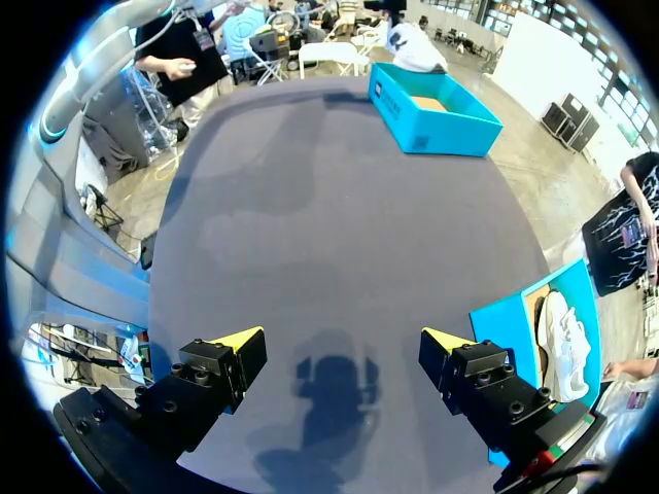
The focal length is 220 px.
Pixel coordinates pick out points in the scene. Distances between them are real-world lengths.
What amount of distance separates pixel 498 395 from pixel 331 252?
1.151 ft

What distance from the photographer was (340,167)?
0.47 meters

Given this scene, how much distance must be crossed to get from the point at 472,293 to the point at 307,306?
30.9cm

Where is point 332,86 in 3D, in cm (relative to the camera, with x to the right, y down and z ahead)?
(-4.6, -64.6, 66.2)

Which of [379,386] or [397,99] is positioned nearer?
[379,386]

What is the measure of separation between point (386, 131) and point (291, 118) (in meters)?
0.28

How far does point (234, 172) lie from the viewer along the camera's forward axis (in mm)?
457

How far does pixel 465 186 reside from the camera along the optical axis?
0.47 meters

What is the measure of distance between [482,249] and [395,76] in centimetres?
66.4

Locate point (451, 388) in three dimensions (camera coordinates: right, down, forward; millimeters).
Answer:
(45, 57, 69)

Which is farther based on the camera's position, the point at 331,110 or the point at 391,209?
the point at 331,110

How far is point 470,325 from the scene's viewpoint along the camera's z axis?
33.8cm

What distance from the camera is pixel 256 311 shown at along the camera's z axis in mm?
336

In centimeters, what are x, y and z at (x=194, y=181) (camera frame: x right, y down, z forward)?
(-39.1, -18.6, 44.6)

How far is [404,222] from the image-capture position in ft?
1.37

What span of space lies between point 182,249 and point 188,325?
0.16 metres

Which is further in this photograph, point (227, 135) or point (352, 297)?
point (227, 135)

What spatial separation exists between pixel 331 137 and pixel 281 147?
0.435 feet

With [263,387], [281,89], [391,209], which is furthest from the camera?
[281,89]

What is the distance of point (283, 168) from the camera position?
0.46 metres

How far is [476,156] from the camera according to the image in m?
0.53

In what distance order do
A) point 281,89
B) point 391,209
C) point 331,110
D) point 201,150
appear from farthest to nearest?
point 281,89
point 331,110
point 201,150
point 391,209

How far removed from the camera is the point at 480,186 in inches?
18.87
